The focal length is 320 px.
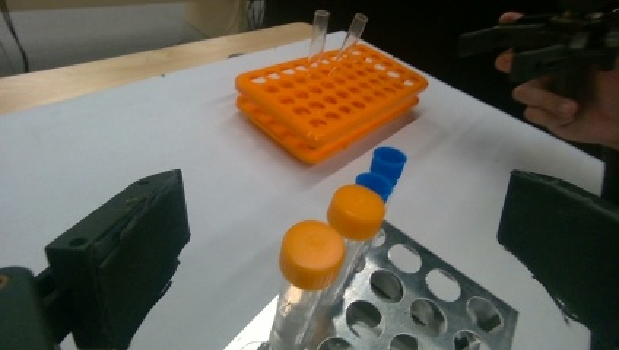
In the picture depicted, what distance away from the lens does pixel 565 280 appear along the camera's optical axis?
0.07 m

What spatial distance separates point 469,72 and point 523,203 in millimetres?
1129

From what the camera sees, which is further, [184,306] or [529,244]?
[184,306]

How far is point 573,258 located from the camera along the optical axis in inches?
2.76

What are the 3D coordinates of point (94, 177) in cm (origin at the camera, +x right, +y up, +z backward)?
(-17.9, -0.2, -26.2)

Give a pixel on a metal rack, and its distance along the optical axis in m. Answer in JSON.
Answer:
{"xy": [438, 306], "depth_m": 0.159}

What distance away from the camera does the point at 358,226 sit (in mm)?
114

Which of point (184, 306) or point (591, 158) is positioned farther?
point (591, 158)

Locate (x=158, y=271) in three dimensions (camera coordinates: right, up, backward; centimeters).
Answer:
(-3.5, -2.2, -7.3)

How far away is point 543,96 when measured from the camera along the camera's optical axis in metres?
0.33

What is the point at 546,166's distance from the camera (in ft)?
1.40

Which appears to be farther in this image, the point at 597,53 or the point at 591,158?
the point at 591,158

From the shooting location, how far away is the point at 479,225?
319 millimetres

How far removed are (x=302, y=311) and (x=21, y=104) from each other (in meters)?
0.39

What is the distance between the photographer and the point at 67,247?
0.05 metres

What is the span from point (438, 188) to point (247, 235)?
0.21m

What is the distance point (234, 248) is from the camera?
0.24 m

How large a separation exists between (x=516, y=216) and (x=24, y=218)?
0.967ft
